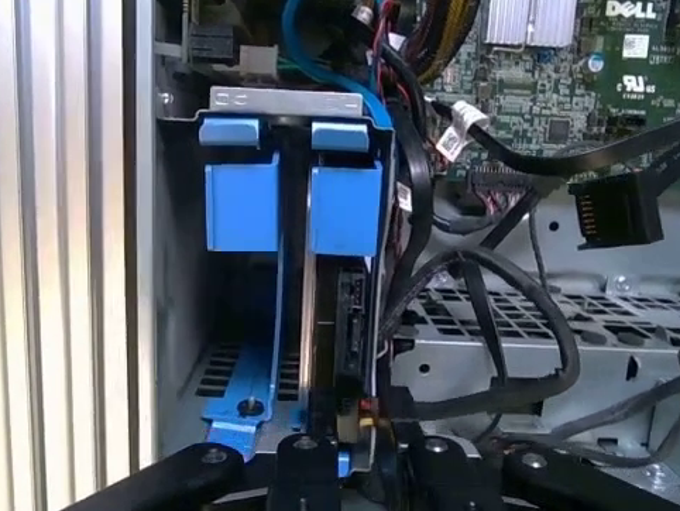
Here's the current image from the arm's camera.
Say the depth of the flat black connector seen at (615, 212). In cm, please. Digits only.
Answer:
10.9
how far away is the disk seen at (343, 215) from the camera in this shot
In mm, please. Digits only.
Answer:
165
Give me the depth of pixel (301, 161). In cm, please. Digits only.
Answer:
16.9
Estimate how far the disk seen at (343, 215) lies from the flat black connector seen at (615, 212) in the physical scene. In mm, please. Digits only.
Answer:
76
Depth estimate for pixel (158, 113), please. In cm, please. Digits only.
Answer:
15.1
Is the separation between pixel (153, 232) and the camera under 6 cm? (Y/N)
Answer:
N
